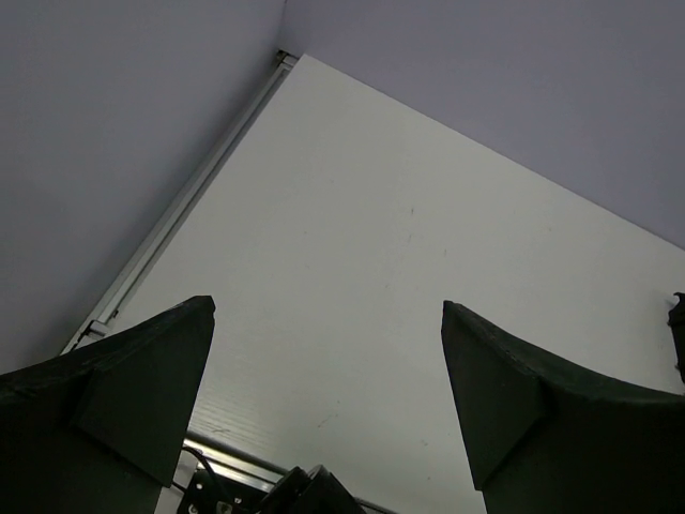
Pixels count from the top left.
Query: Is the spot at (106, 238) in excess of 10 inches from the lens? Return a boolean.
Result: True
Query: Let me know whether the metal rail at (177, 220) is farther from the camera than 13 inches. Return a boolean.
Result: True
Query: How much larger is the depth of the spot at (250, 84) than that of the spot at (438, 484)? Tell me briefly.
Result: Approximately 10.0 inches.
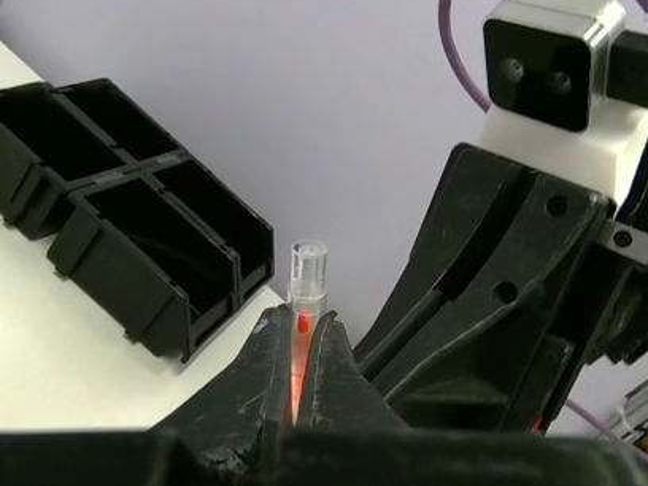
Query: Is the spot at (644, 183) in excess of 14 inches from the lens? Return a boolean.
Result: False
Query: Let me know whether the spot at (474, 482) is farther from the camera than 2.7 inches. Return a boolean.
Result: False
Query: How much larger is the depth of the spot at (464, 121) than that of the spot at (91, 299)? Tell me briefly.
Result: Approximately 6.2 inches.
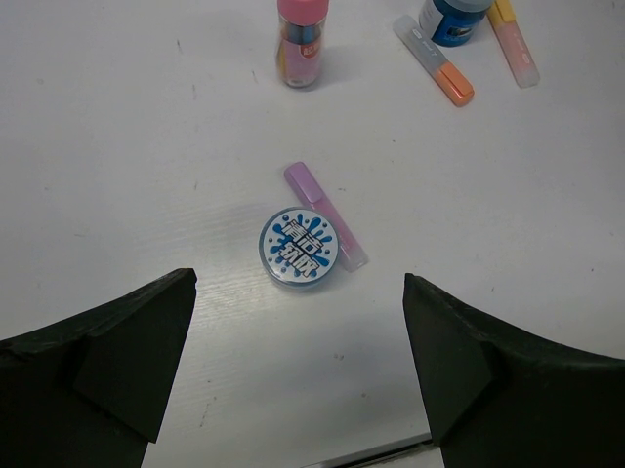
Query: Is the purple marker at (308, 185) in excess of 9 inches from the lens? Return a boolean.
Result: True
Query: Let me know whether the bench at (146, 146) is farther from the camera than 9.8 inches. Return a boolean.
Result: True
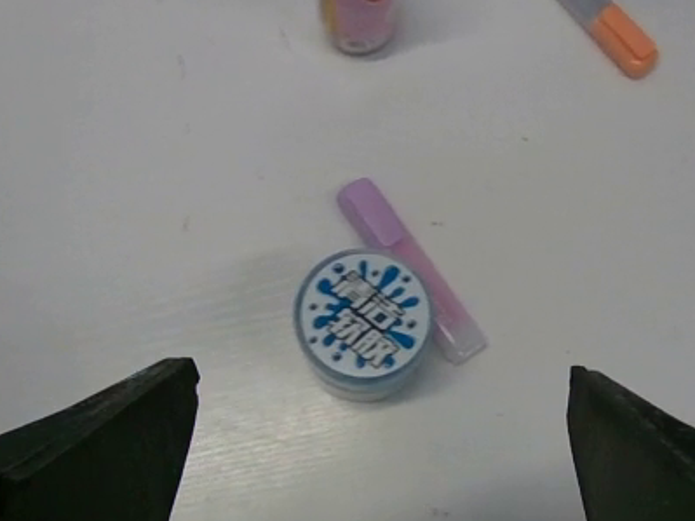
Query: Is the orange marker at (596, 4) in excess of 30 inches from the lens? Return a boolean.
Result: False
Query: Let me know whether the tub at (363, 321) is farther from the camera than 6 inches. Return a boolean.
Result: True
